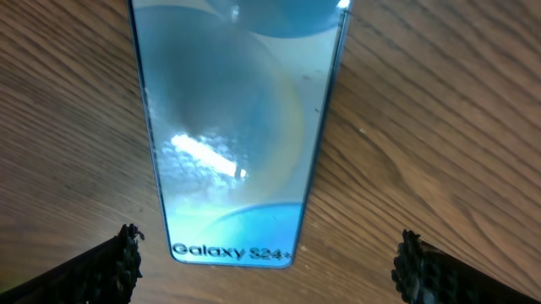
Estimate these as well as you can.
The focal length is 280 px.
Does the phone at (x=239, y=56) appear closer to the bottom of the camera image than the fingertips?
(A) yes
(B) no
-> B
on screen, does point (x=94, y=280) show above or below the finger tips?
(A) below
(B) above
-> A
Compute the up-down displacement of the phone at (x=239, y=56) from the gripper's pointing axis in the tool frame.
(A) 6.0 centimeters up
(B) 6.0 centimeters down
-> A
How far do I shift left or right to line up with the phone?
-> 1.1 centimeters to the left
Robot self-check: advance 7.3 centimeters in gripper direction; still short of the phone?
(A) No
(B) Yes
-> A
